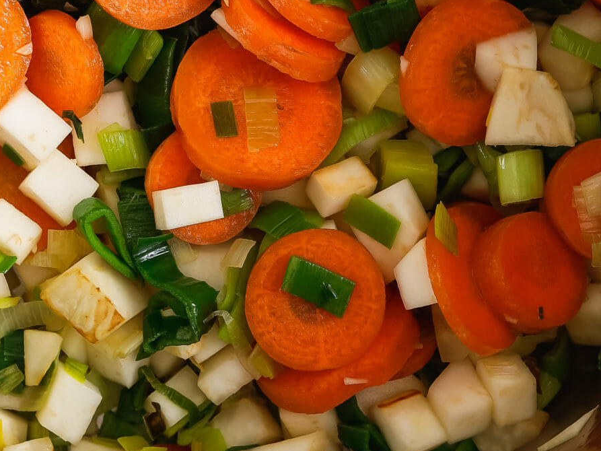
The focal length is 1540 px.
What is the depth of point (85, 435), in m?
0.288
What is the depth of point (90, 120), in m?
0.291
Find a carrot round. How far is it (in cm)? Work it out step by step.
Location: (232, 85)
Edge pixels: (174, 76), (325, 157)
Apparent size = sqrt((325 - 174)^2 + (157 - 76)^2) = 171 px
Real size: about 3.2 cm
Distance from the camera = focal length * real size / apparent size = 1540 * 3.2 / 171 = 28.8 cm
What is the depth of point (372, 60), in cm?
28.8
